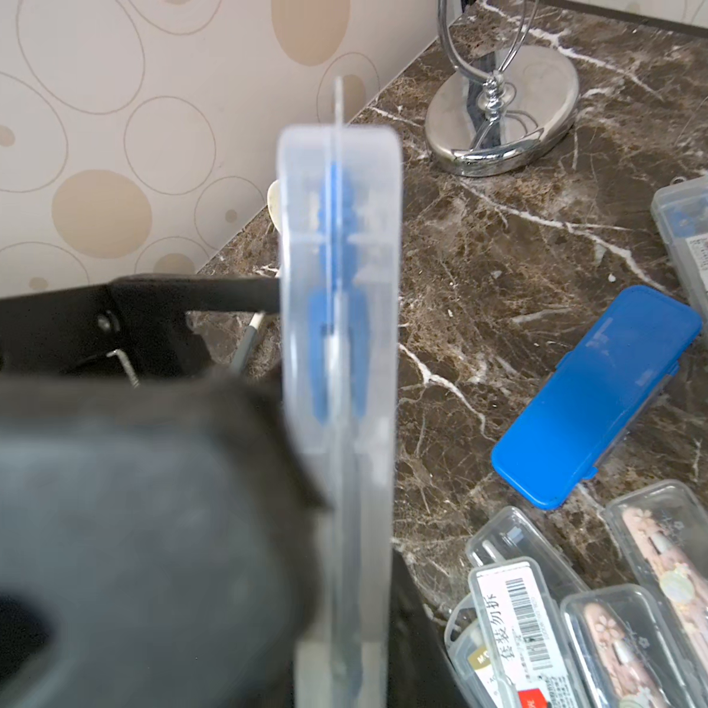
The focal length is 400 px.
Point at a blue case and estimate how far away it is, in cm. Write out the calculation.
Position in the image: (622, 360)
Opposite edges: (518, 490), (672, 298)
Span in pixels = √((672 - 518)² + (490 - 298)²) = 246 px
Actual span ≈ 15.8 cm
Depth = focal length · actual span / span in pixels = 400 · 15.8 / 246 = 25.7 cm
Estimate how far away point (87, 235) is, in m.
0.475
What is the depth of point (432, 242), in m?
0.380
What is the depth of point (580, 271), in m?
0.314
